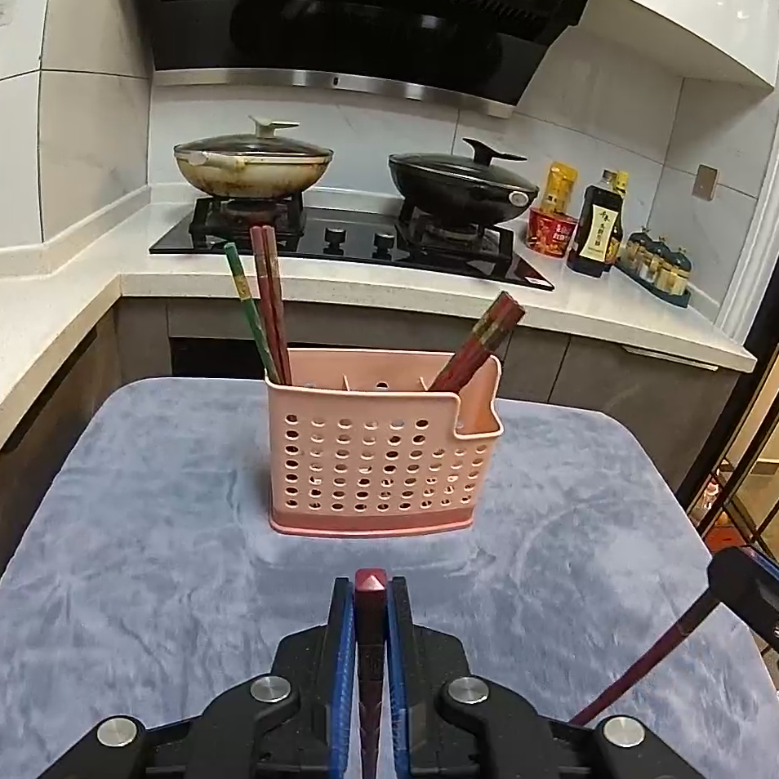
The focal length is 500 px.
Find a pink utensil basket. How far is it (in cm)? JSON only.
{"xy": [370, 451], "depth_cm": 37.9}
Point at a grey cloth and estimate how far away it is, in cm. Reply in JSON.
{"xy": [153, 588], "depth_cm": 36.1}
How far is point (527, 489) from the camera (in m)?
0.506
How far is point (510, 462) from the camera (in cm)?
54.2
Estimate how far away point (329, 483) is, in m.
0.397
